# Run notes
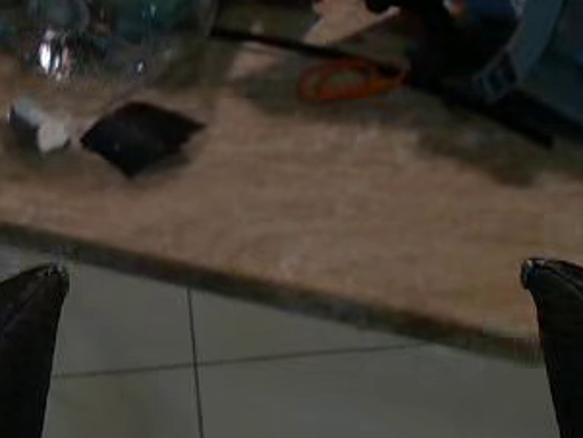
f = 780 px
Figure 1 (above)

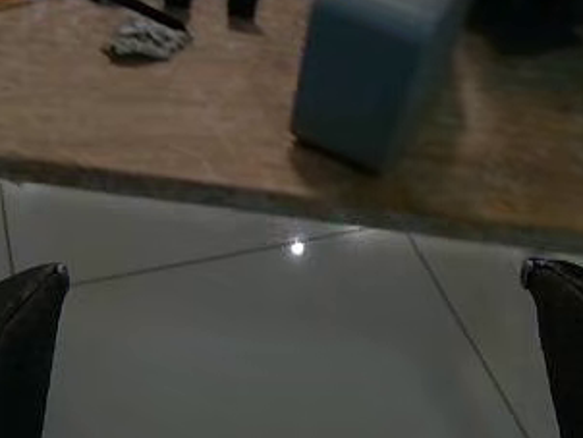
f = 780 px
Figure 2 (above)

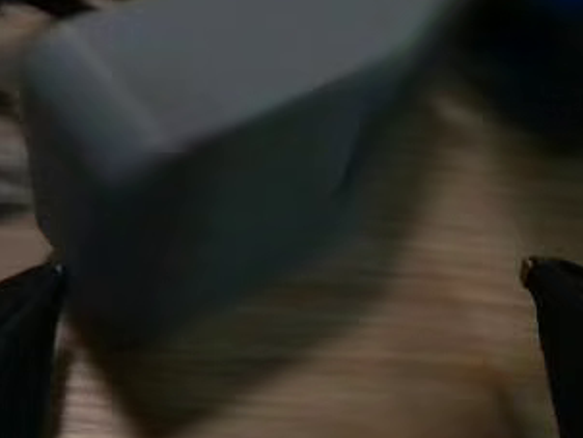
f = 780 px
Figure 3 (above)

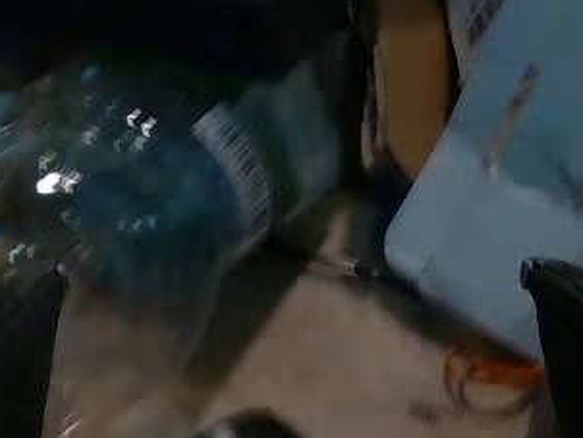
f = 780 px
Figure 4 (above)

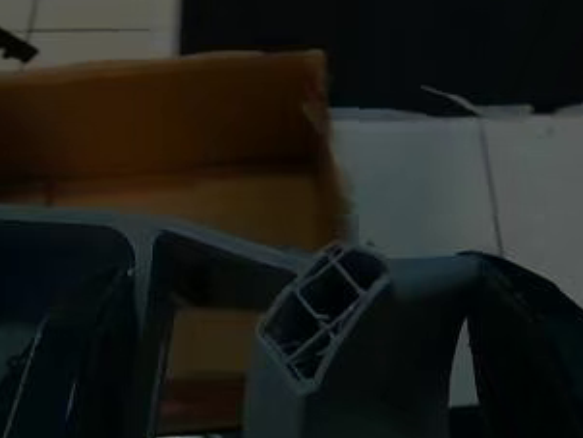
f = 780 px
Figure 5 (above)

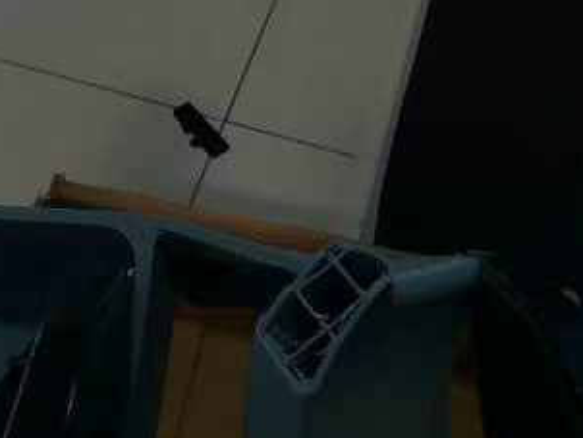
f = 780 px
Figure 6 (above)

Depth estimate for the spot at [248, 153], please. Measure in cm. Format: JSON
{"result_cm": 86.0}
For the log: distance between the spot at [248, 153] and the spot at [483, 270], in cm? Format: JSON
{"result_cm": 77.2}
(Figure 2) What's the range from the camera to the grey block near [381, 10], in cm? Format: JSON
{"result_cm": 15.9}
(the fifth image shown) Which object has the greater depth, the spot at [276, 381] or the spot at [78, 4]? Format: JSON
{"result": "spot at [78, 4]"}
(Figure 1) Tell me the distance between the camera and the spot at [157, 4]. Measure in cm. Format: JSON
{"result_cm": 18.6}
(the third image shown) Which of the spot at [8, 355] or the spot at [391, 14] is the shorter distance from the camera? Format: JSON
{"result": "spot at [8, 355]"}
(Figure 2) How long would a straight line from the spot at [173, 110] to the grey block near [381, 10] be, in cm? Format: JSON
{"result_cm": 6.2}
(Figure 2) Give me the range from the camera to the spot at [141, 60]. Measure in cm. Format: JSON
{"result_cm": 20.6}
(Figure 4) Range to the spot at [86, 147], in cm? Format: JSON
{"result_cm": 14.0}
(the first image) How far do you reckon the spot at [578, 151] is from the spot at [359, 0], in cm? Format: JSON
{"result_cm": 8.0}
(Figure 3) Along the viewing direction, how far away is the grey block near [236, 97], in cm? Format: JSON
{"result_cm": 9.0}
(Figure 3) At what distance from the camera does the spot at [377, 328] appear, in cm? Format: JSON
{"result_cm": 13.0}
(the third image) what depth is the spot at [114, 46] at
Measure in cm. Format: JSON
{"result_cm": 9.2}
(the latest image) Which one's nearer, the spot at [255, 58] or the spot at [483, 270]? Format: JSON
{"result": "spot at [483, 270]"}
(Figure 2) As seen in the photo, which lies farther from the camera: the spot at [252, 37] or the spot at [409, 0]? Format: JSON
{"result": "spot at [252, 37]"}
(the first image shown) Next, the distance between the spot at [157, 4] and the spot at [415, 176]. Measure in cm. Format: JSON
{"result_cm": 7.4}
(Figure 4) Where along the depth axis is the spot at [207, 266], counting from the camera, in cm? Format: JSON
{"result_cm": 14.9}
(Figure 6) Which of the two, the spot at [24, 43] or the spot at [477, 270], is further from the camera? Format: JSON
{"result": "spot at [24, 43]"}
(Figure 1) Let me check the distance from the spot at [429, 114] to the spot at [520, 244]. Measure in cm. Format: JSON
{"result_cm": 4.6}
